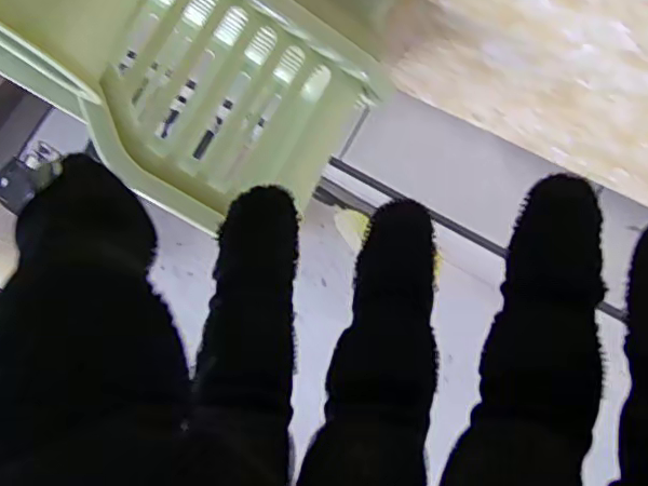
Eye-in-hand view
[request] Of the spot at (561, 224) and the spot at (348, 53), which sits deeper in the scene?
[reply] spot at (348, 53)
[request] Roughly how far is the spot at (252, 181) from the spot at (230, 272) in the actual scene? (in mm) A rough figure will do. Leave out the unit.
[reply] 248
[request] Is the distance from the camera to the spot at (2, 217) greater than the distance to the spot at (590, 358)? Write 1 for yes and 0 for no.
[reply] 1
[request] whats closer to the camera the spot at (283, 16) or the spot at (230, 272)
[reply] spot at (230, 272)
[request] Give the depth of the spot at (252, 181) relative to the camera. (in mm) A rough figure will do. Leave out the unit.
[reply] 364
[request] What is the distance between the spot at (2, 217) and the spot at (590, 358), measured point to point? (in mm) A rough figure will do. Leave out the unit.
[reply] 766
